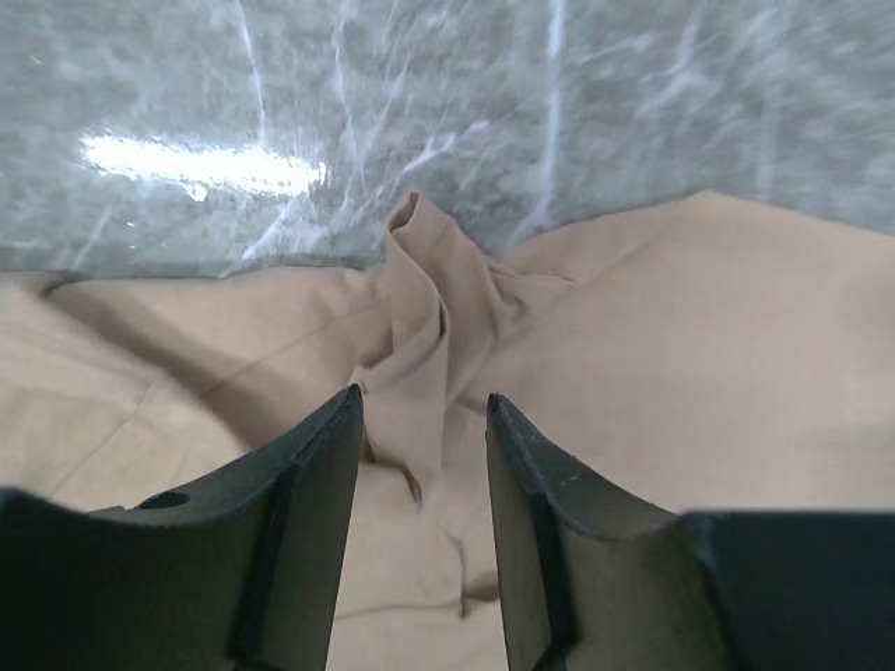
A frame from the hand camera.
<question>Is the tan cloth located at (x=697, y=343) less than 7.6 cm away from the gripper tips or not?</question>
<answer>nope</answer>
